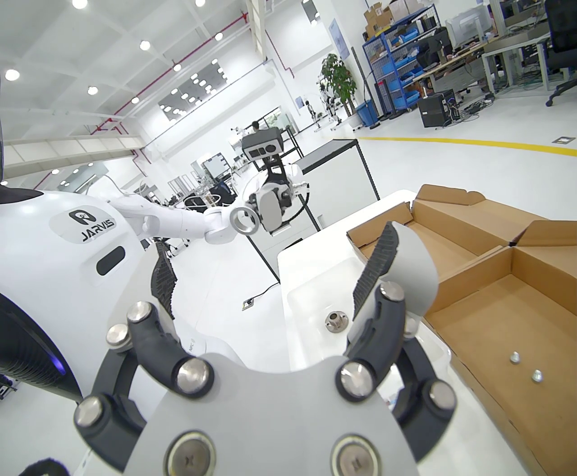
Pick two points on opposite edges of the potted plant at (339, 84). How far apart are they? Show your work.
Real size ≈ 45.5 cm
Opposite edges: (332, 89), (352, 77)
Apparent size = √((352 - 332)² + (89 - 77)²) = 23 px
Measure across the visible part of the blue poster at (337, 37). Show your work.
Real size ≈ 66.7 cm
Opposite edges: (331, 22), (346, 58)
Apparent size = √((346 - 331)² + (58 - 22)²) = 39 px
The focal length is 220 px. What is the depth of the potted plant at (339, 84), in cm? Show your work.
Distance from the camera = focal length · real size / apparent size = 220 · 45.5 / 23 = 435.2 cm
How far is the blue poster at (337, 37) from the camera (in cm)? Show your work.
Distance from the camera = focal length · real size / apparent size = 220 · 66.7 / 39 = 376.3 cm
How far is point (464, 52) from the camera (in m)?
2.814
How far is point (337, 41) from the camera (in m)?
4.004
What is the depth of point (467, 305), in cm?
39.0
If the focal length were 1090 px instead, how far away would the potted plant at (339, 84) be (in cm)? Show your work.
Distance from the camera = focal length · real size / apparent size = 1090 · 45.5 / 23 = 2156.3 cm
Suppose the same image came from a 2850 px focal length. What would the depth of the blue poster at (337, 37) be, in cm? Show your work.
Distance from the camera = focal length · real size / apparent size = 2850 · 66.7 / 39 = 4874.2 cm
